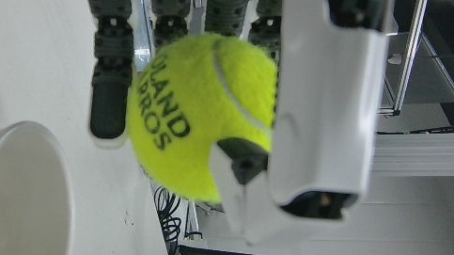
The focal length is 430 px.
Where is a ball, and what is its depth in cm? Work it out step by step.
Pixel: (206, 89)
Edge pixels: (193, 199), (207, 34)
Apparent span = sqrt((207 - 193)^2 + (199 - 34)^2) = 166 px
Physical span ≈ 5.3 cm
Distance = focal length * physical span / apparent span = 430 * 5.3 / 166 = 13.7 cm
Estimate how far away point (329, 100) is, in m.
0.077
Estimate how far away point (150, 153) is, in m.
0.137
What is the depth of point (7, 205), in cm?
24.8
